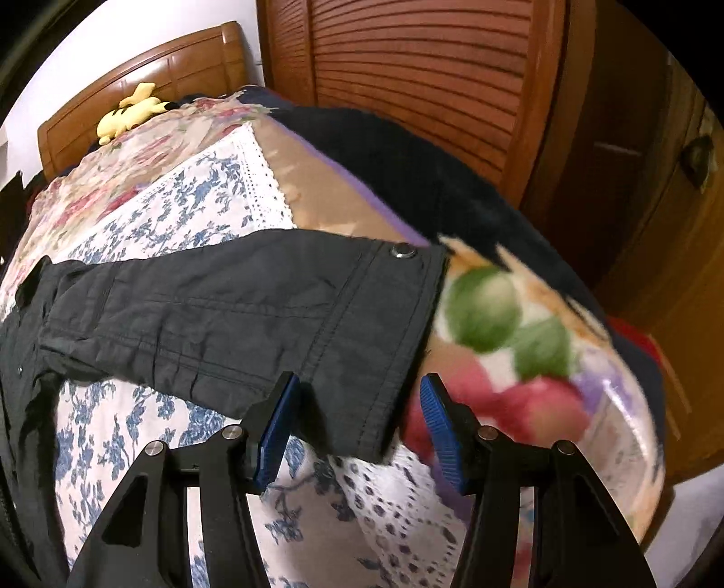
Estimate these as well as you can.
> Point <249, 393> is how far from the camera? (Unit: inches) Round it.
Around 4in.
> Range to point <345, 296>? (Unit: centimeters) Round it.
Maybe 13cm.
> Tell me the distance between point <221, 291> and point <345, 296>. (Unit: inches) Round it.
Just about 3in.
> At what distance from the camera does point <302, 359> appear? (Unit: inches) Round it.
That's 5in.
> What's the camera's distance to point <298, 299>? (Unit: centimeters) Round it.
It's roughly 13cm from the lens.
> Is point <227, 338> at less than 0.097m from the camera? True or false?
false
